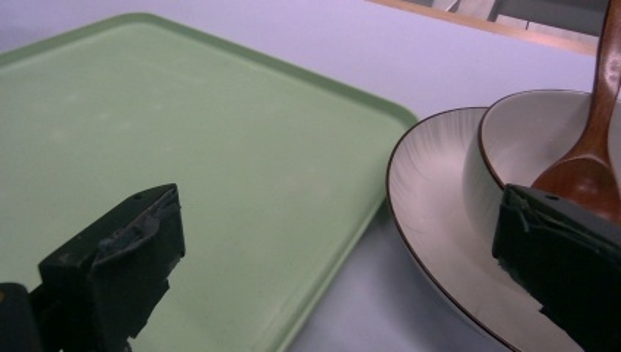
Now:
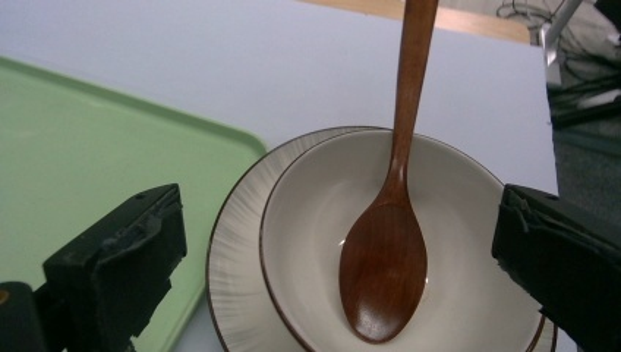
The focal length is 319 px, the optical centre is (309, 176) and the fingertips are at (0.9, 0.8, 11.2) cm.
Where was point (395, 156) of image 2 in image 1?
[596, 113]
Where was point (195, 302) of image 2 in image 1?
[366, 224]
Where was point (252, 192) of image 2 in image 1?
[414, 149]
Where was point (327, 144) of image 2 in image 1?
[517, 98]
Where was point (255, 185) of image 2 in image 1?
[417, 142]
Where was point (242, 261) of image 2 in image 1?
[408, 204]
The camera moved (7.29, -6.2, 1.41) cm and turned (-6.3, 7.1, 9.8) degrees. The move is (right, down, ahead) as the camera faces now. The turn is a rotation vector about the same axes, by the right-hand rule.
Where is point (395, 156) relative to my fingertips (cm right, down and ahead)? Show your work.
Match in image 1: (596, 113)
Lens distortion: small
Corrected for the turn = (596, 113) rotated by (6.3, -7.1, -9.8) degrees = (523, 41)
Disparity in x = 523 - 395 = 128 px
Pixels from centre = 523 - 309 = 214 px
Depth = (focal length × move right - pixels from centre × move ahead) / disparity = (319 × 7.29 - 214 × 1.41) / 128 = (2325.51 - 301.74) / 128 = 2023.77 / 128 = 15.8 cm
Right of the camera = (x - centre x) × depth / focal length = (395 - 309) × 15.8 / 319 = 4.3 cm
Down from the camera = (y - centre y) × depth / focal length = (156 - 176) × 15.8 / 319 = -1.0 cm
Offset = (right, down, depth) - fingertips = (4.3, -1.0, 15.8) - (0.9, 0.8, 11.2) = (3.4, -1.8, 4.6) cm
Between the fingers? no
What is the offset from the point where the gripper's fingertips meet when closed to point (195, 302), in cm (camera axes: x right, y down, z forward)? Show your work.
Match in image 1: (366, 224)
Lens distortion: small
Corrected for the turn = (366, 224) rotated by (6.3, -7.1, -9.8) degrees = (330, 181)
Disparity in x = 330 - 195 = 135 px
Pixels from centre = 330 - 309 = 21 px
Depth = (focal length × move right - pixels from centre × move ahead) / disparity = (319 × 7.29 - 21 × 1.41) / 135 = (2325.51 - 29.61) / 135 = 2295.9 / 135 = 17.0 cm
Right of the camera = (x - centre x) × depth / focal length = (195 - 309) × 17.0 / 319 = -6.1 cm
Down from the camera = (y - centre y) × depth / focal length = (302 - 176) × 17.0 / 319 = 6.7 cm
Offset = (right, down, depth) - fingertips = (-6.1, 6.7, 17.0) - (0.9, 0.8, 11.2) = (-7.0, 5.9, 5.8) cm
Between the fingers? no
